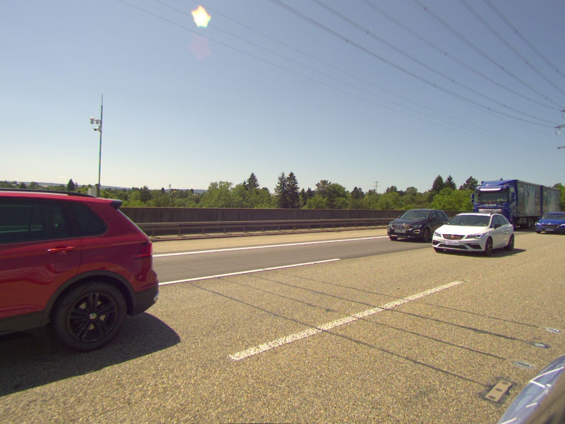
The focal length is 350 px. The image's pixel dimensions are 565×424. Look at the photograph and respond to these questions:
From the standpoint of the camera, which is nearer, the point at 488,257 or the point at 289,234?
the point at 488,257

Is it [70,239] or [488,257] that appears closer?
[70,239]

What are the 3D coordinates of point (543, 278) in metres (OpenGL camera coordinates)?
(5.74, -1.40, -8.15)

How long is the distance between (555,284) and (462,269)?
193cm

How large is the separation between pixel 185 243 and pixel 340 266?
756 cm

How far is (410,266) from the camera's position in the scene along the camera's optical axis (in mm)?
9372

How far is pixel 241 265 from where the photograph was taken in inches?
354

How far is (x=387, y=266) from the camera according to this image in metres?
9.25

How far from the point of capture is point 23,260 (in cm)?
310

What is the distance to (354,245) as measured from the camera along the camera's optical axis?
14.5 meters

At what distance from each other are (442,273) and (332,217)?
57.7 feet

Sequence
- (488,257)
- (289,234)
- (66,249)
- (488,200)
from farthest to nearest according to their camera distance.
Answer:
(488,200) → (289,234) → (488,257) → (66,249)

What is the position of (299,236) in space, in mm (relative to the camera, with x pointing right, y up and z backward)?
(860, -1262, -18571)

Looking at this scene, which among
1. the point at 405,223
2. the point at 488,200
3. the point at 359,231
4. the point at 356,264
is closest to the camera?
the point at 356,264

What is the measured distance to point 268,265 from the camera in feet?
29.4

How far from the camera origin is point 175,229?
17341 mm

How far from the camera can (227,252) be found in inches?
460

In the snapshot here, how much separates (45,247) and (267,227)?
1858cm

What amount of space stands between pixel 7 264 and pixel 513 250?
50.8 feet

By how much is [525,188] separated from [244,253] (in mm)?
28340

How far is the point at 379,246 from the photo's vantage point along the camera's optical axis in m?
14.3

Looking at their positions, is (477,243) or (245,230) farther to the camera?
(245,230)

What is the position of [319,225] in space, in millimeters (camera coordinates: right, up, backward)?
(2576, -924, -24993)
